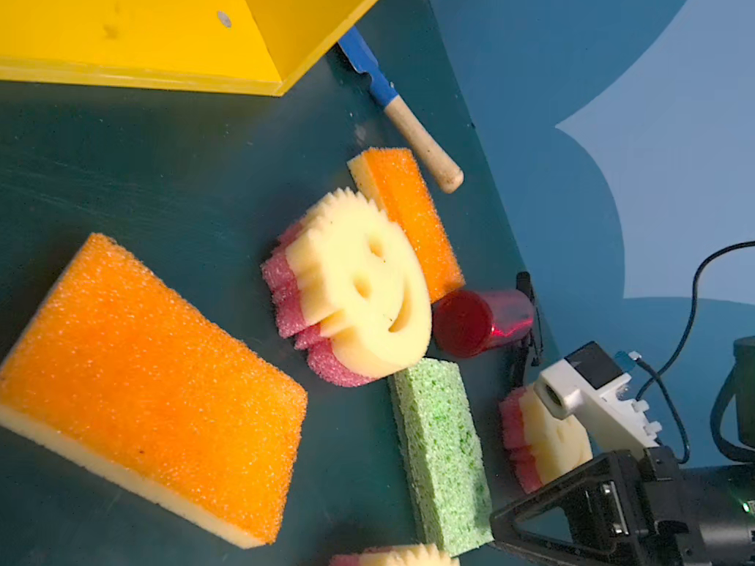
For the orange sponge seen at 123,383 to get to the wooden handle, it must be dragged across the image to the right.
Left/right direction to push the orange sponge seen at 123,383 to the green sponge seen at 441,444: right.
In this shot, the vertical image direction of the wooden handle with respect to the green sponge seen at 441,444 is up.
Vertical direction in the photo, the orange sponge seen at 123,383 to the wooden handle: up.
